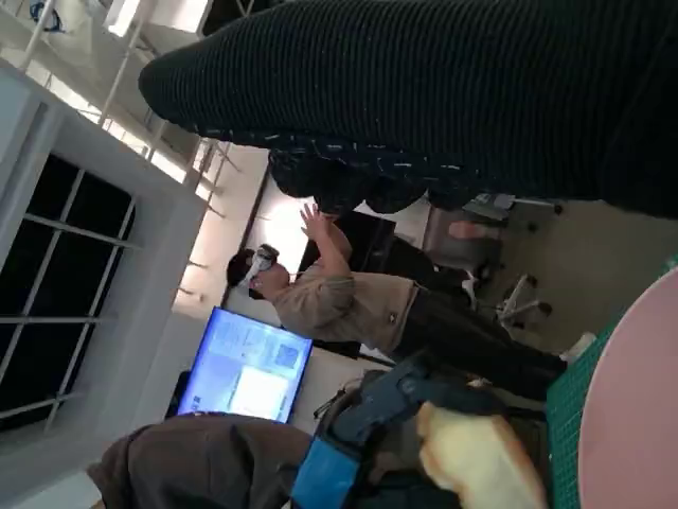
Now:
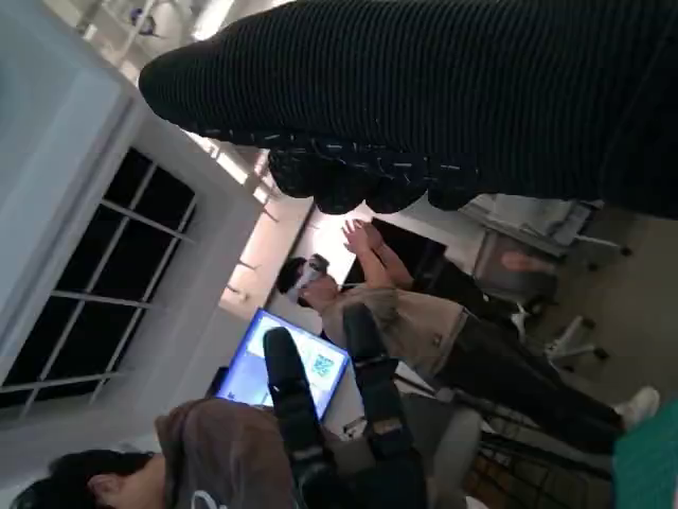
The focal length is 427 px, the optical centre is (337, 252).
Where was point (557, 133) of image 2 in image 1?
on the gripper
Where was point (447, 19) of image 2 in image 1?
on the gripper
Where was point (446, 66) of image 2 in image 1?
on the gripper
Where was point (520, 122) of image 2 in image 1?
on the gripper
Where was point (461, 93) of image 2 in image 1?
on the gripper
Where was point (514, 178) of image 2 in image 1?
on the gripper
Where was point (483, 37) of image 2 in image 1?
on the gripper
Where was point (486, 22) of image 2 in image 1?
on the gripper
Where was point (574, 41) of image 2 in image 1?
on the gripper
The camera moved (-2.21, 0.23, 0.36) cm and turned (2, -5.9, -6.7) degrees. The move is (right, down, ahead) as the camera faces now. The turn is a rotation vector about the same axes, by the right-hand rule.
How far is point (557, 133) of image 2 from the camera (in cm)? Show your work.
Match in image 1: it moves with the camera, so can't triangulate
Estimated depth ≈ 6.1 cm
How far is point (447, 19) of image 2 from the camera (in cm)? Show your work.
Match in image 1: it moves with the camera, so can't triangulate
Estimated depth ≈ 6.6 cm
